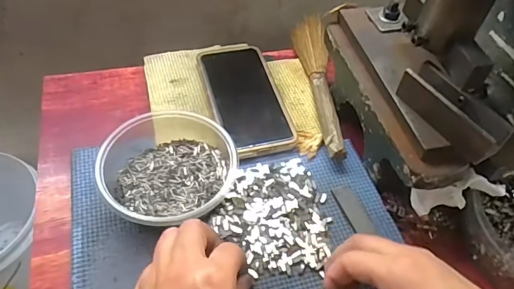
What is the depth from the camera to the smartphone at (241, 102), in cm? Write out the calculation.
Opposite edges: (222, 46), (268, 154)
Real span across the line of sight ≈ 12.8 cm
Span in pixels = √((268 − 222)² + (154 − 46)²) = 117 px
Focal length ≈ 420 px
Depth = focal length × real span / span in pixels = 420 × 12.8 / 117 = 45.9 cm
